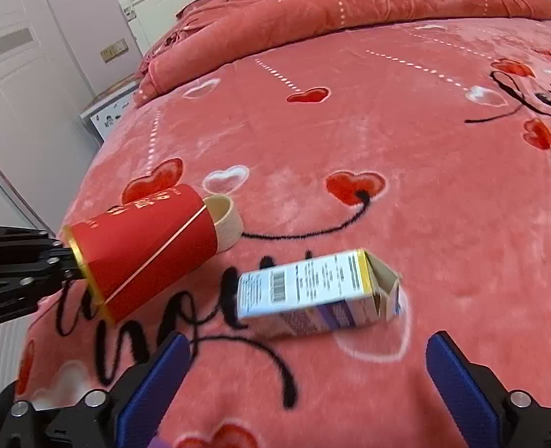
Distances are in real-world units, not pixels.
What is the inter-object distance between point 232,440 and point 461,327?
13.8cm

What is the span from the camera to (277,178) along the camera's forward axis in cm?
27.3

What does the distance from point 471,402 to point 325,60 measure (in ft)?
1.83

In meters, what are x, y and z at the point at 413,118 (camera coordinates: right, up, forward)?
(0.142, 0.115, 0.288)

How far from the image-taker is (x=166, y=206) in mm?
160

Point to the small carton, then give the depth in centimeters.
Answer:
(315, 288), 13.9 centimeters

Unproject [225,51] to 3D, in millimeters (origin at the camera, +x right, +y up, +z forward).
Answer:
(-123, 403, 631)

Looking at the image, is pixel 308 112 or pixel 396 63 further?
pixel 396 63

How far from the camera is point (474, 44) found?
1.464ft

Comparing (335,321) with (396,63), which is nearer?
(335,321)

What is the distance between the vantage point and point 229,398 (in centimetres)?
14.9

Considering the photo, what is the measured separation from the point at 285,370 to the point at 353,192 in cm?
14.1

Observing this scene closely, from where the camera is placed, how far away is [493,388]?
2.45 inches

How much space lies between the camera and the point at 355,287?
0.438ft

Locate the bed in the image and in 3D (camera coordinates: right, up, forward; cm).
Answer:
(478, 223), at (13.8, 0.3, 17.7)

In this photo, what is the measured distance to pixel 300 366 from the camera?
151mm

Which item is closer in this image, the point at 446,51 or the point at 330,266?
the point at 330,266

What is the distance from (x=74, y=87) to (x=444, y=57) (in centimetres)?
179.7

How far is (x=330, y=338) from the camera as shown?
157 millimetres
